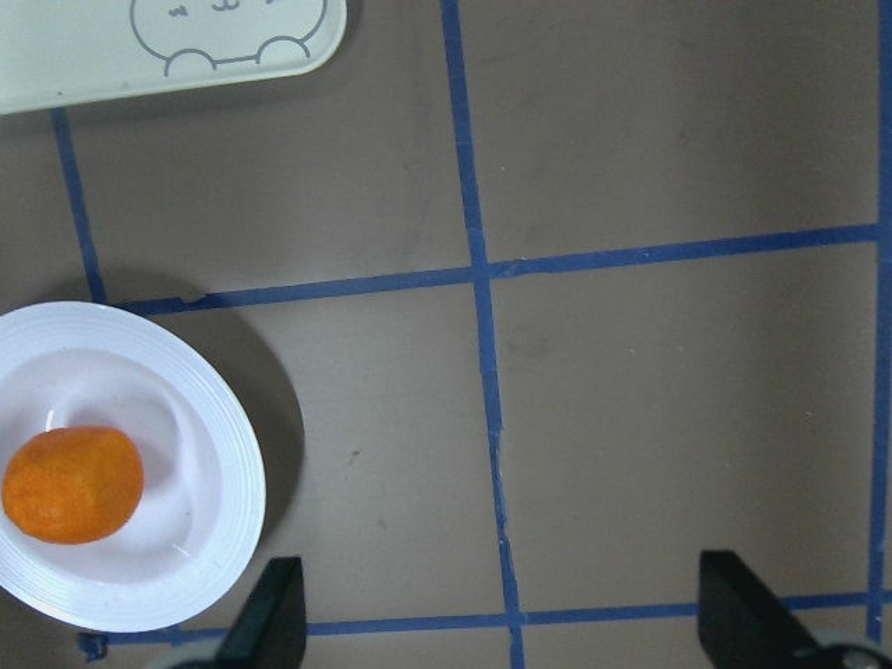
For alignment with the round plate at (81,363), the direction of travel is left.
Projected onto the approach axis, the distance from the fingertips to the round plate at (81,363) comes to 0.251 m.
